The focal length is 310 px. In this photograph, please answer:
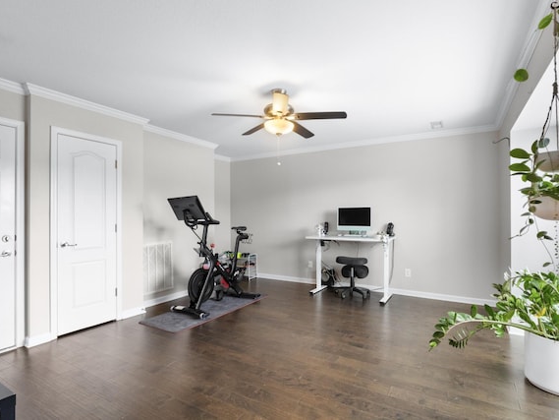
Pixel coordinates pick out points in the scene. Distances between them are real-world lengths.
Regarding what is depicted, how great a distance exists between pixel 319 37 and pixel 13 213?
318cm

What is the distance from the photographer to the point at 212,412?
1.96 metres

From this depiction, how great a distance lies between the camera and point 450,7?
1.90 m

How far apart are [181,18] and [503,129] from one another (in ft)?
12.7

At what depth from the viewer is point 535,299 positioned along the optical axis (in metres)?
2.23

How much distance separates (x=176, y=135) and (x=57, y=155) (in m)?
1.81

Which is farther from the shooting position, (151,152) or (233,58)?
(151,152)

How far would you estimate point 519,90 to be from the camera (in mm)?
2862

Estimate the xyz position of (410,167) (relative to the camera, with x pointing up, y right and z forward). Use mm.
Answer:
(654, 2024, 4770)

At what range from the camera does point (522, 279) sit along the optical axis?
2328 millimetres

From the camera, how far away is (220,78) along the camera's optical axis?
2.82m

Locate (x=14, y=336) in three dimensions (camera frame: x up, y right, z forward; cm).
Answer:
(-121, -253, 289)

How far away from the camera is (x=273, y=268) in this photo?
599cm

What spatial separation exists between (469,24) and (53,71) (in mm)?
3324

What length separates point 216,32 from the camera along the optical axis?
84.5 inches

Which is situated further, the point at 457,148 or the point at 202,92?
the point at 457,148

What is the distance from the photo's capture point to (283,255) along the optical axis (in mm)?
5872

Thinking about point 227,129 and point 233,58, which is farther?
point 227,129

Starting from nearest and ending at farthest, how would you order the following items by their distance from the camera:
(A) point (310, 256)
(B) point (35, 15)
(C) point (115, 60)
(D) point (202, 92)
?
(B) point (35, 15), (C) point (115, 60), (D) point (202, 92), (A) point (310, 256)

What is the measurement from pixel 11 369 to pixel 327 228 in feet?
14.1

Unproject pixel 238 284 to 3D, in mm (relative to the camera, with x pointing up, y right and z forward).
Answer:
(-1234, -684, 5047)

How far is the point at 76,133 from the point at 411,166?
4.50 m

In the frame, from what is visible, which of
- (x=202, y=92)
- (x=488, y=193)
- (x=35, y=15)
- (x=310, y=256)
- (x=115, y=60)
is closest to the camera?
(x=35, y=15)
